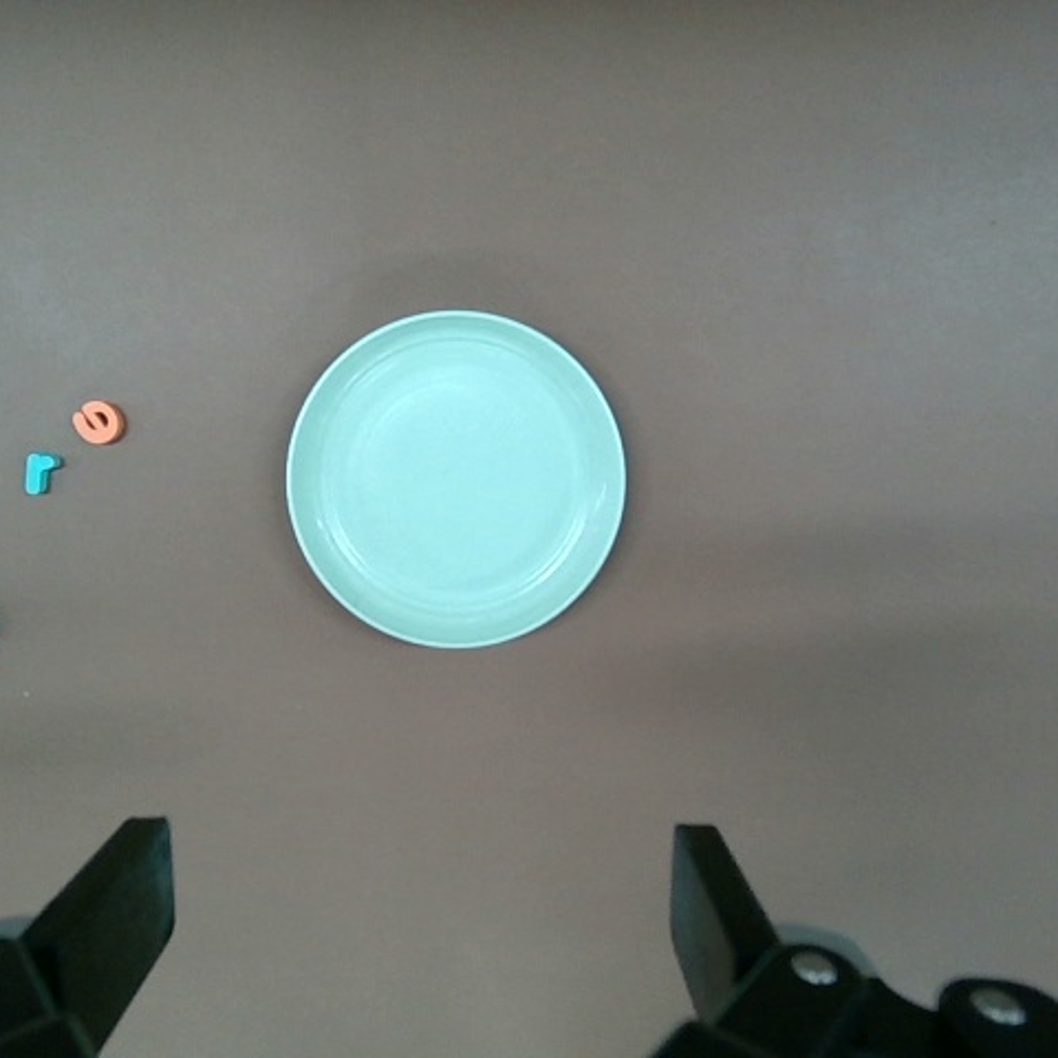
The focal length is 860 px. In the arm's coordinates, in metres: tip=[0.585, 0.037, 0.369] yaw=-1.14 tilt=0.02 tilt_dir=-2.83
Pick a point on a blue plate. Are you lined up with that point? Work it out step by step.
Blue plate: at (459, 474)
Going straight down, the gripper lands at: (464, 547)
Offset right in the image ≈ -0.002 m
Offset up in the image ≈ 0.045 m
Image right, in the arm's axes = (cos(yaw), sin(yaw)) = (cos(-1.14), sin(-1.14)) = (0.418, -0.909)
Image up, in the arm's axes = (-sin(yaw), cos(yaw)) = (0.909, 0.418)
Move = offset right * image right + offset up * image up = -0.002 * (0.418, -0.909) + 0.045 * (0.909, 0.418) = (0.040, 0.021) m
Target = tip + move = (0.585, 0.037) + (0.040, 0.021) = (0.625, 0.058) m
Length of the move = sqrt(0.040^2 + 0.021^2) = 0.045 m
Lined up (within 0.02 m)? 0.045 >= 0.02, so no
